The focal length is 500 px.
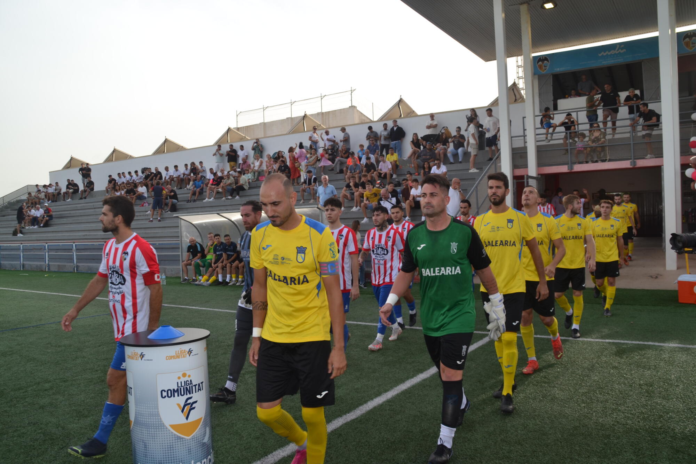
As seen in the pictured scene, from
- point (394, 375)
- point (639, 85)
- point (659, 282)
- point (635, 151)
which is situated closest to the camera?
point (394, 375)

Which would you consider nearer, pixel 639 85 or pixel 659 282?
pixel 659 282

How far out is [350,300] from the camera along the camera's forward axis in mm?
7000

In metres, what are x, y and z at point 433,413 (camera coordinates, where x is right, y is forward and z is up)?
(0.80, 4.71, -1.70)

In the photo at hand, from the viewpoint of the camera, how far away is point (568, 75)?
2166 centimetres

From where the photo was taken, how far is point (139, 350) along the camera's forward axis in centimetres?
328

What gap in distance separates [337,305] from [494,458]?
1726mm

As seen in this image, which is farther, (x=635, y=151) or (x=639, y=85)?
(x=639, y=85)

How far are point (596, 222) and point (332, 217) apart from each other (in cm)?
549

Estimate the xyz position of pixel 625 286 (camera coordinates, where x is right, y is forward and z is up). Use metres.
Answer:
(6.58, 11.91, -1.29)

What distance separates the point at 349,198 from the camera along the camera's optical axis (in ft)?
61.4

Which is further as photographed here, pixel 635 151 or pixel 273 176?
pixel 635 151

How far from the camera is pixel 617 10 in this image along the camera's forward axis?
17.1m

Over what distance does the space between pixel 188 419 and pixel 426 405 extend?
246 cm

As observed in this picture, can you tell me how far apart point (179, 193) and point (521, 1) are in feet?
63.7

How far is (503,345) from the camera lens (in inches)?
194

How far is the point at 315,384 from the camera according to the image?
324 cm

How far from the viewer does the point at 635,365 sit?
232 inches

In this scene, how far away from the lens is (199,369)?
11.2ft

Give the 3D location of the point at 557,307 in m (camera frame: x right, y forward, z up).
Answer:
(4.05, 9.73, -1.47)

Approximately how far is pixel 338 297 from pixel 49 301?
492 inches

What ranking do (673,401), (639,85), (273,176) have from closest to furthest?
(273,176) → (673,401) → (639,85)

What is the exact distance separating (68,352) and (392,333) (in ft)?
16.0
